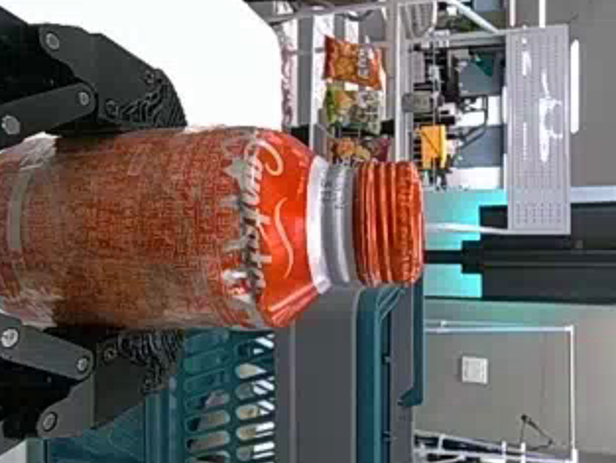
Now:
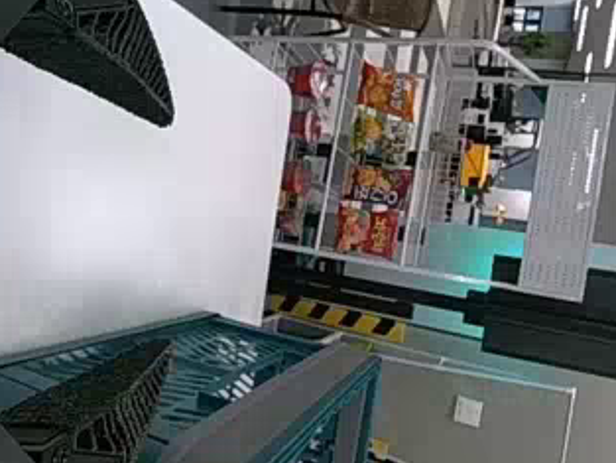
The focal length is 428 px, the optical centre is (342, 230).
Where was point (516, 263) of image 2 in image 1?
[502, 209]
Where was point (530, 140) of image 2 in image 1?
[481, 117]
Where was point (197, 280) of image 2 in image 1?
hidden
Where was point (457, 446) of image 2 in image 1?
[469, 405]
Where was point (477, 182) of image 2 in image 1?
[439, 162]
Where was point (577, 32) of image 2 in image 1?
[508, 7]
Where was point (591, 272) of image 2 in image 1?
[574, 206]
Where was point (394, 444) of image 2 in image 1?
hidden
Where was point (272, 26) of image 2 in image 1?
hidden
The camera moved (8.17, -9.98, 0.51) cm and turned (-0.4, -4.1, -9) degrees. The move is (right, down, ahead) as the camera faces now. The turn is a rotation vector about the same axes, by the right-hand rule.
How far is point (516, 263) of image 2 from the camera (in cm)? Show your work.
In image 1: (502, 209)
Lens distortion: small
Without the rotation = (502, 209) rotated by (0.4, 4.1, 9) degrees = (539, 234)
Shift in y = 234 - 263 = -29 px
Pixels from centre = 234 - 230 = 4 px
Depth = (focal length · move down - pixels from centre · move ahead) / shift = (428 · (-9.98) - 4 · 0.51) / (-29) = (-4271.44 - 2.04) / (-29) = -4273.48 / (-29) = 147.4 cm
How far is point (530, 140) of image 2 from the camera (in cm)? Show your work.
In image 1: (481, 117)
Lens distortion: small
Without the rotation = (481, 117) rotated by (0.4, 4.1, 9) degrees = (533, 137)
Shift in x = 533 - 530 = 3 px, too small to triangulate
Estimated depth ≈ 809.3 cm
